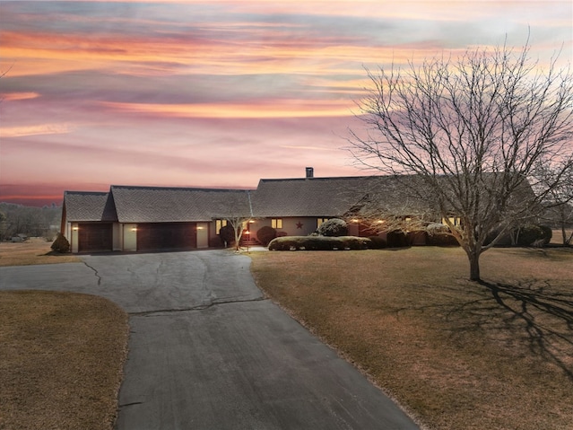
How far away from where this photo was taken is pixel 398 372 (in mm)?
9064

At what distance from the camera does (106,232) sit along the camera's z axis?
34481mm

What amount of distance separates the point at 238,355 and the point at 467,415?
18.4 ft

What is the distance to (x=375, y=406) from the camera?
7.57m

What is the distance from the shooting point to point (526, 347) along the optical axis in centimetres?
1042

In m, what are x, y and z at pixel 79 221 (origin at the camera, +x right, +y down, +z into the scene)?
(-18.54, 0.57, 33.17)

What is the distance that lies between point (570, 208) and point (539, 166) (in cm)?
588

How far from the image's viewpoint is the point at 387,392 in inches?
321

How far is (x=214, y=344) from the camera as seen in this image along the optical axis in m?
10.8

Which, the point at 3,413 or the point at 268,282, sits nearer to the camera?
the point at 3,413

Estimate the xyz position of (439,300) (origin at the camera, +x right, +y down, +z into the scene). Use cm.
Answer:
(628, 349, 1517)

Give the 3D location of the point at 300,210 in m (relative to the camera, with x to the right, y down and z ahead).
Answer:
(1.52, -0.46, 39.22)

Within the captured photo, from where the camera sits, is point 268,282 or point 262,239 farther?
point 262,239

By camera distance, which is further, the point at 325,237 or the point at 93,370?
the point at 325,237

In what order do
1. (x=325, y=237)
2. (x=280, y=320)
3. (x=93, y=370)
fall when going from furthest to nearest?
(x=325, y=237)
(x=280, y=320)
(x=93, y=370)

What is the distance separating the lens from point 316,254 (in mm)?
27736

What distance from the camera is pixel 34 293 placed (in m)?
16.1

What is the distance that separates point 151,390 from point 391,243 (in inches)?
1108

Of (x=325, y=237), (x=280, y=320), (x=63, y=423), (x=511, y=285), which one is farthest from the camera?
(x=325, y=237)

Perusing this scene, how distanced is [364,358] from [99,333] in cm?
803

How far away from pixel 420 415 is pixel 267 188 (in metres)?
37.4

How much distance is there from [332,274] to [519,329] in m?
9.85

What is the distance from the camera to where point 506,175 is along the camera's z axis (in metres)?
16.1
